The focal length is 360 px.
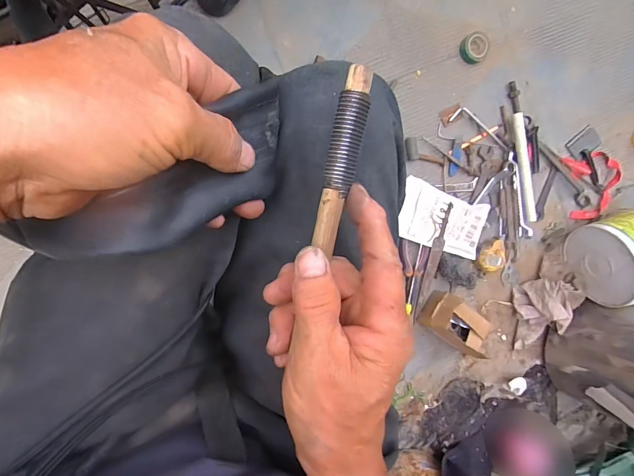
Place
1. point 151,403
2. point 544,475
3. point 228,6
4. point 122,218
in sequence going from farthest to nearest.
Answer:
point 544,475 → point 228,6 → point 151,403 → point 122,218

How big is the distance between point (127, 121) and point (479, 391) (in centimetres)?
91.3

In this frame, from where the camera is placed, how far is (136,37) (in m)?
0.128

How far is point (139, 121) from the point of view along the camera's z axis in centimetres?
11.8

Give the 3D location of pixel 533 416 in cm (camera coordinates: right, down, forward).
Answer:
(45.5, 38.1, 79.8)

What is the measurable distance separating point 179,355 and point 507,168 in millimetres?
757

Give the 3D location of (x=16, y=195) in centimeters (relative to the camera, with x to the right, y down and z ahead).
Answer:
(-10.4, -1.5, 11.6)

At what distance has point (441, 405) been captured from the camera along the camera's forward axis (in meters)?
0.809

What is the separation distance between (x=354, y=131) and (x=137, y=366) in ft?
0.675

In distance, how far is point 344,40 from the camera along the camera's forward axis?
0.692 meters

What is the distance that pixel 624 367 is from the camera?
2.548 feet

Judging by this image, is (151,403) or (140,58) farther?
(151,403)

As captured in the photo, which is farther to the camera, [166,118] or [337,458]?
[337,458]

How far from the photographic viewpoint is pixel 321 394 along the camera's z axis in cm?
17.1

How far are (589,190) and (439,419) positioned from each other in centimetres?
60.7

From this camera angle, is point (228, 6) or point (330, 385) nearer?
point (330, 385)

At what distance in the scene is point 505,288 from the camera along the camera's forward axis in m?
0.841

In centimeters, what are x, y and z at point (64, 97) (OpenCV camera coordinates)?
(-7.8, -4.3, 10.4)

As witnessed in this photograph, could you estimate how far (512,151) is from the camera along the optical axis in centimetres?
77.7

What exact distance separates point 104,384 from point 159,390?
0.160 ft

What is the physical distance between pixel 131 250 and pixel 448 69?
75.4 cm

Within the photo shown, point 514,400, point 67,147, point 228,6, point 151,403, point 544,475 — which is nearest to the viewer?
point 67,147

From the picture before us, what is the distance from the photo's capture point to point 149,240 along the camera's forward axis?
164 mm
